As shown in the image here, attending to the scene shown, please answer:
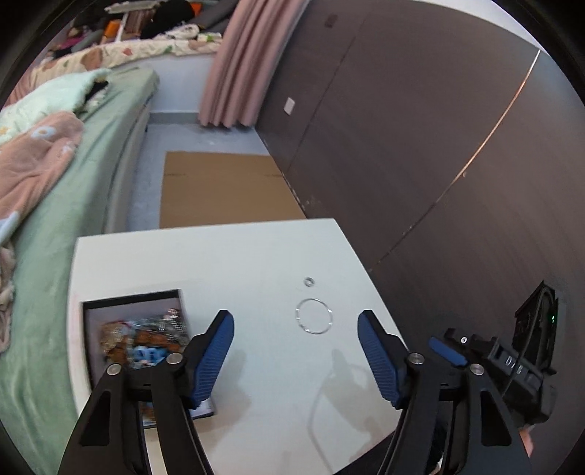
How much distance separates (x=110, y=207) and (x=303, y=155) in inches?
35.76

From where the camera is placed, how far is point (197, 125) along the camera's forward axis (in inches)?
52.66

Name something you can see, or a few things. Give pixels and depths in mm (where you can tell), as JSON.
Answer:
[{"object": "black open box", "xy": [110, 303], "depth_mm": 148}, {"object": "dark wall", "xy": [421, 128], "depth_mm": 532}, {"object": "white table", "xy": [256, 263], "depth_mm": 301}, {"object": "thin silver bangle", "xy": [314, 316]}, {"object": "small silver ring", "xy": [310, 281]}]

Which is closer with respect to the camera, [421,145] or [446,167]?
[446,167]

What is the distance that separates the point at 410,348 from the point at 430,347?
0.526 meters

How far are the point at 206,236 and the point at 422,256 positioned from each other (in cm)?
59.6

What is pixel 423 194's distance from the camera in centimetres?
57.3

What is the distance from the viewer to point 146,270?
23.1cm

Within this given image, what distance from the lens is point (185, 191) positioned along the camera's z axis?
0.926 m

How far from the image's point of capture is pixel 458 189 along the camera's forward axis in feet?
1.555

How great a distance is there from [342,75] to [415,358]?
1.083 metres

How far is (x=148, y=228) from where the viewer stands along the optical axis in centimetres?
74.2

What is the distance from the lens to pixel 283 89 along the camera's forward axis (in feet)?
3.761

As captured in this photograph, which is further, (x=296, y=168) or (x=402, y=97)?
(x=296, y=168)

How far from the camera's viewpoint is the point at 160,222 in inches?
30.69

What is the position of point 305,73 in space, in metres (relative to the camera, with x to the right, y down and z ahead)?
(0.062, -0.993, 0.947)

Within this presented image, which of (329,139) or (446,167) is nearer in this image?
(446,167)

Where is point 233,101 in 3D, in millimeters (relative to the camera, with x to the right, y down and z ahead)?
(-401, -1008, 1198)
